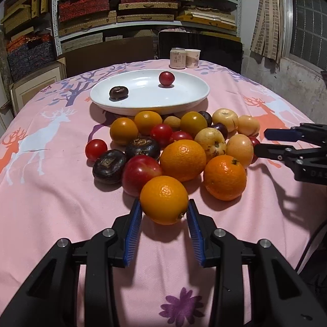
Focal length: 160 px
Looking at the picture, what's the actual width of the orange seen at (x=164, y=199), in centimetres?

3.5 cm

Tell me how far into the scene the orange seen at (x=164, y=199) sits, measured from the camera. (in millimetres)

101 mm

